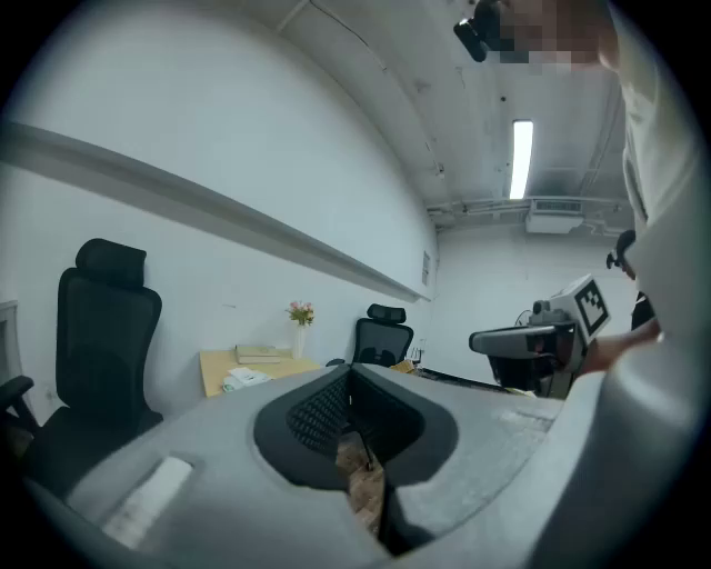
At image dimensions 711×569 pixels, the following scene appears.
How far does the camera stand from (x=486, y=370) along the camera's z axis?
2.678 m

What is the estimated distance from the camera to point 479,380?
8.837ft

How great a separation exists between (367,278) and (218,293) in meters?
1.346

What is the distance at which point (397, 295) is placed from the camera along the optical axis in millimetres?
2384

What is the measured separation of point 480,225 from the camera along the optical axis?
131.48 inches

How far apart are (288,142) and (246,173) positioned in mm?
377

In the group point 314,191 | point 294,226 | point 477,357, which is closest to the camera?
point 294,226

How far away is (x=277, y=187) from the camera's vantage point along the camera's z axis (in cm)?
80.0

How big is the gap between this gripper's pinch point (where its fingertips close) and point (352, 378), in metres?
0.017

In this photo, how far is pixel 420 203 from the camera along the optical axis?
9.294ft

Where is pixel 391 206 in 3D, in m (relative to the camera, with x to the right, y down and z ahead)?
(0.433, -0.925, 1.881)

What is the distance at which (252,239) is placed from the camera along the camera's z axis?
2.853 feet

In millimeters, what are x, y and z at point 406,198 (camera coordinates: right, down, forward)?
(744, -1251, 2260)

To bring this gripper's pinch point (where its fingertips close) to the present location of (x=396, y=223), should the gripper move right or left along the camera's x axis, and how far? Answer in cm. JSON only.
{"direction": "right", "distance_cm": 49.1}

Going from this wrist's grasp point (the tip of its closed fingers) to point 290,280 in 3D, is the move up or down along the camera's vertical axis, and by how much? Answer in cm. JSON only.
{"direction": "up", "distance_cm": 7.1}

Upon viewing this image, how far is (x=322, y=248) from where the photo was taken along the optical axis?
120.4 cm

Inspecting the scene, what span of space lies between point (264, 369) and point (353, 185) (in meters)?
1.463

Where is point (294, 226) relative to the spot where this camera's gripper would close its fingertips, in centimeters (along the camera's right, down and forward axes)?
(-35.6, -38.3, 79.8)

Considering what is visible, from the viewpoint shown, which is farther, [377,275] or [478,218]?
[478,218]

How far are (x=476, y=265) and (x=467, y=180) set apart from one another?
6.099 ft

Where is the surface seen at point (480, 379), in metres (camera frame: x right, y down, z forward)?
(2.563, 1.980, 2.689)

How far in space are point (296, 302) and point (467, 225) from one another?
4.265 metres

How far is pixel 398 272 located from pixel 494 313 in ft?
8.531

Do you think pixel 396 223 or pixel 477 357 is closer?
pixel 396 223

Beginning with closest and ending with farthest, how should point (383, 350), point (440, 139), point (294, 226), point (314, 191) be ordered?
point (294, 226) → point (314, 191) → point (383, 350) → point (440, 139)

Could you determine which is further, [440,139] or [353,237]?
[440,139]

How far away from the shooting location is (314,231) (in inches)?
40.42
